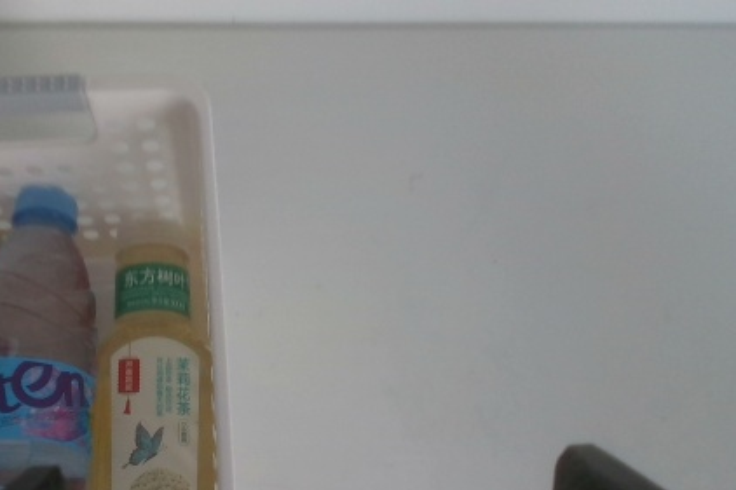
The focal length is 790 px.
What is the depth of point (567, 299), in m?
0.47
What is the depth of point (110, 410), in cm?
35.6
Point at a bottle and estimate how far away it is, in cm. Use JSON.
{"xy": [23, 374], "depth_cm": 33.3}
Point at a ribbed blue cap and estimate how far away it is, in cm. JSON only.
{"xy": [46, 203], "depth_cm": 38.5}
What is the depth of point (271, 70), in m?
0.53
